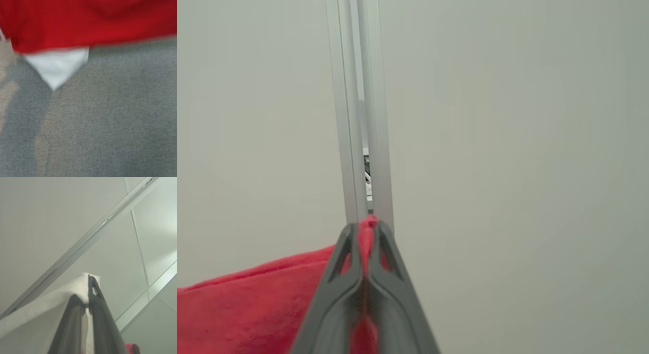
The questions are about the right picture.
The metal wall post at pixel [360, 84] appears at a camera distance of 509 mm.
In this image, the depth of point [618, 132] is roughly 492 mm.
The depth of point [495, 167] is 507 mm.
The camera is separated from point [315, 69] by 511 mm.
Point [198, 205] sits 520 mm from the camera.
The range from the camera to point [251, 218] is 522 mm.
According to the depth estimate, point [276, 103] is 515 mm from the camera.
